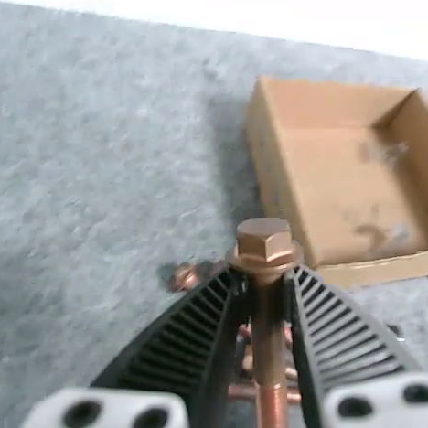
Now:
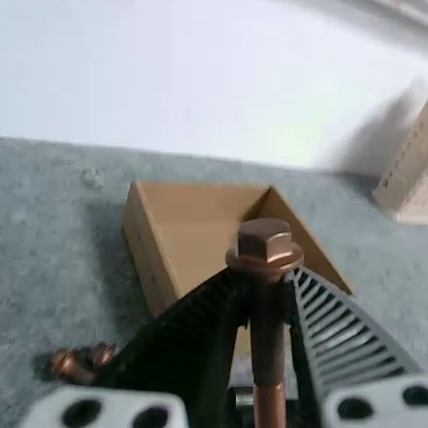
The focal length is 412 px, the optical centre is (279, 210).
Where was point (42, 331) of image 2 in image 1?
[166, 239]
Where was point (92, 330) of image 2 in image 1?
[212, 243]
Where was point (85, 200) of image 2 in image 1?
[206, 95]
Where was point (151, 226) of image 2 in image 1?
[276, 137]
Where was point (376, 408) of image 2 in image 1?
on the gripper
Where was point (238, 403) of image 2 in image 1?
hidden
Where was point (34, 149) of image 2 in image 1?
[155, 31]
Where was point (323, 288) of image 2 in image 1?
on the gripper
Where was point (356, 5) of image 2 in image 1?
out of view
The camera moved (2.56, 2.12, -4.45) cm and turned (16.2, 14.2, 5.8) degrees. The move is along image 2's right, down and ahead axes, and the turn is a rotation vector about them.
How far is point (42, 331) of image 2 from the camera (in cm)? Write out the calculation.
Match in image 1: (166, 239)
Lens distortion: small
Corrected for the turn = (166, 239) rotated by (-16.2, -14.2, -5.8) degrees = (43, 393)
Shift in y = 393 - 331 = 62 px
Pixels from centre = 393 - 210 = 183 px
Depth = (focal length * move down - pixels from centre * move ahead) / shift = (412 * 2.12 - 183 * (-4.45)) / 62 = (873.44 - (-814.35)) / 62 = 1687.79 / 62 = 27.2 cm
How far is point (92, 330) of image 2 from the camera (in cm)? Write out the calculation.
Match in image 1: (212, 243)
Lens distortion: small
Corrected for the turn = (212, 243) rotated by (-16.2, -14.2, -5.8) degrees = (102, 388)
Shift in y = 388 - 330 = 58 px
Pixels from centre = 388 - 210 = 178 px
Depth = (focal length * move down - pixels from centre * move ahead) / shift = (412 * 2.12 - 178 * (-4.45)) / 58 = (873.44 - (-792.1)) / 58 = 1665.54 / 58 = 28.7 cm
